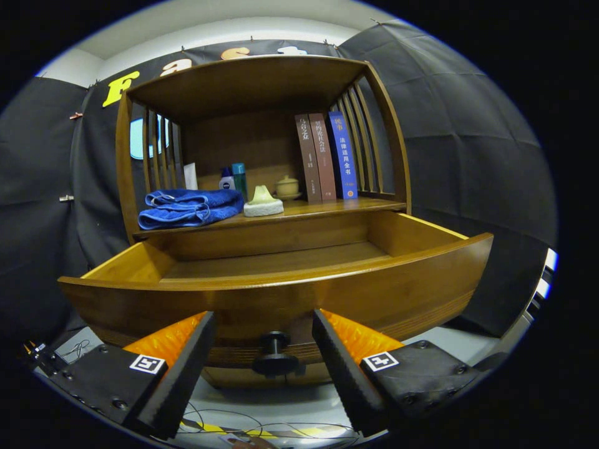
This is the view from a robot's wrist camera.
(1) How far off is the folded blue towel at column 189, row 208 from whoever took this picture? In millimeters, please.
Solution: The folded blue towel at column 189, row 208 sits about 318 mm away.
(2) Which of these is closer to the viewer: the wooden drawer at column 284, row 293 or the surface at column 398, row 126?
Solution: I'd say the wooden drawer at column 284, row 293.
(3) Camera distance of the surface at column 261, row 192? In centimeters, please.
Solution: About 36.2 cm.
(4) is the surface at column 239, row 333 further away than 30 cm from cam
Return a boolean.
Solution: false
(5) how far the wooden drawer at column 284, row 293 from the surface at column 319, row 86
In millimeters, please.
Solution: Straight line: 587 mm.
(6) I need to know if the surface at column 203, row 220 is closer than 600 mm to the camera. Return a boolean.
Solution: true
